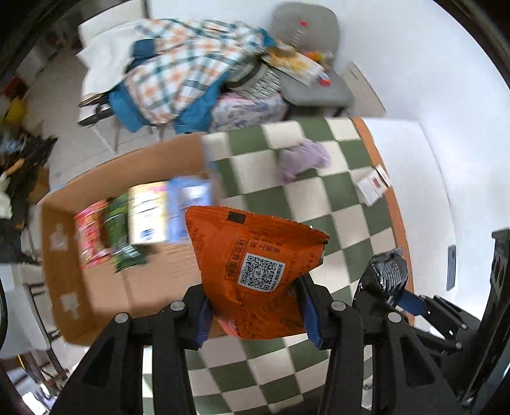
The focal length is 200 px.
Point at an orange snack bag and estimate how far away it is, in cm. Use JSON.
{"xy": [255, 259], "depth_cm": 8.9}
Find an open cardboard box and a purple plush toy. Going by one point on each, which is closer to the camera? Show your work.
Open cardboard box: pixel (105, 290), depth: about 27.1 cm
Purple plush toy: pixel (303, 158), depth: about 33.2 cm
Depths: 27.1 < 33.2
Closer: open cardboard box
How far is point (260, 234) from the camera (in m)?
0.09
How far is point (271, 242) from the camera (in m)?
0.09
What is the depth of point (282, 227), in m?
0.09
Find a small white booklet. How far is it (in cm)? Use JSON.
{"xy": [371, 186], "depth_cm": 38.0}
